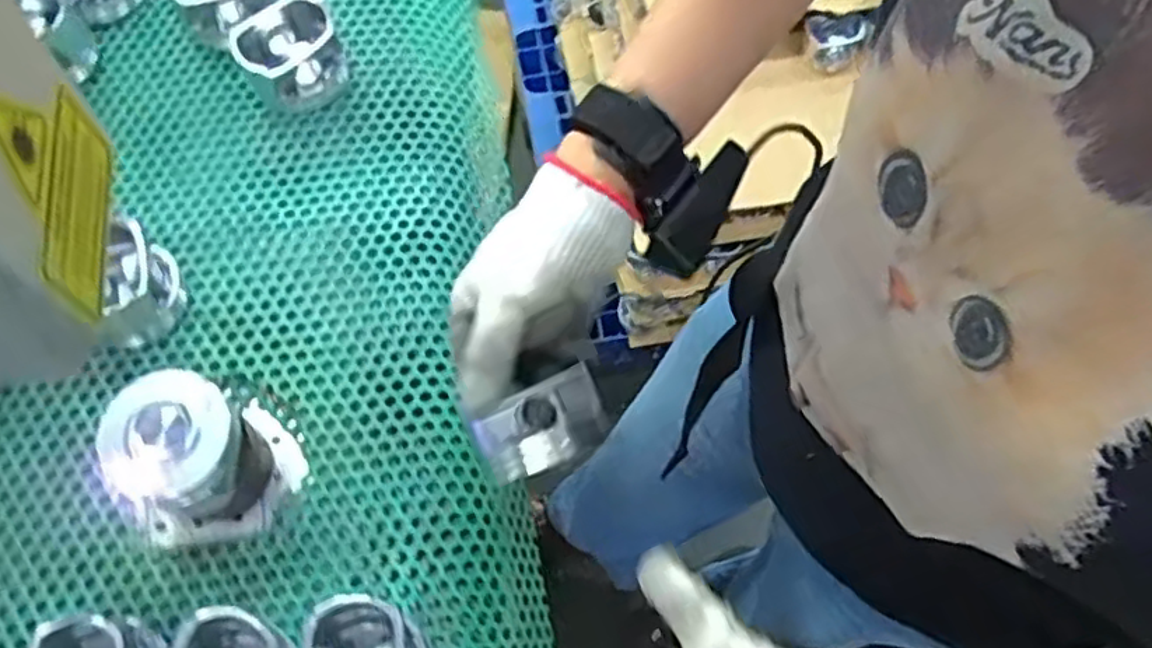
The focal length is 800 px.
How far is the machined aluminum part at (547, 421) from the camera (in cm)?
41.6
